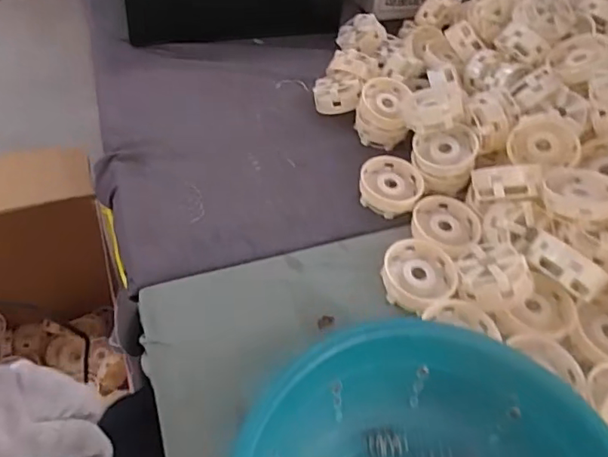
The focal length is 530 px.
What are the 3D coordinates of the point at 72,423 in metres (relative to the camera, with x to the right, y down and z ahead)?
(-0.177, 0.145, 0.419)

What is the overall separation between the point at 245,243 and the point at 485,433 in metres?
0.261

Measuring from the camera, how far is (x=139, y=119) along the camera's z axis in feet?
2.043

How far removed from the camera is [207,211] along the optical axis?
55.4 cm

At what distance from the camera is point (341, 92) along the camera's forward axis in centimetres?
64.3

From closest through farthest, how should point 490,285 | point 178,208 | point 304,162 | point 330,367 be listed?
point 330,367 < point 490,285 < point 178,208 < point 304,162

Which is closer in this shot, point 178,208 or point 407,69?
point 178,208

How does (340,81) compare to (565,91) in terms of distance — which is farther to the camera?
(340,81)

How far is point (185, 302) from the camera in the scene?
1.628 feet

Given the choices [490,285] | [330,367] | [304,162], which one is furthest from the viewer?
[304,162]

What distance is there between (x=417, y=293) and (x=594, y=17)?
1.416 feet

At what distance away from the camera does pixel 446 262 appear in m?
0.521

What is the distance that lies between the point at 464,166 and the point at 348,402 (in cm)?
28.1

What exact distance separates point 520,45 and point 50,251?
0.866 metres

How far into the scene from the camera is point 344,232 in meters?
0.560

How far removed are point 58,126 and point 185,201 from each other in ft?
3.943

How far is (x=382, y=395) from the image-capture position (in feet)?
1.420

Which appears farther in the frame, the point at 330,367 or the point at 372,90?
the point at 372,90

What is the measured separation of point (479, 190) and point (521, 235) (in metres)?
0.058

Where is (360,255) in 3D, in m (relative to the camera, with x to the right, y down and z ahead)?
(0.056, 0.025, 0.546)

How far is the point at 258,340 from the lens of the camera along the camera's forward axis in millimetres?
486

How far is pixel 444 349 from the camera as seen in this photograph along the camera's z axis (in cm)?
41.6

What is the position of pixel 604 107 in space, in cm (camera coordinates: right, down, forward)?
(31.5, -12.9, 55.9)
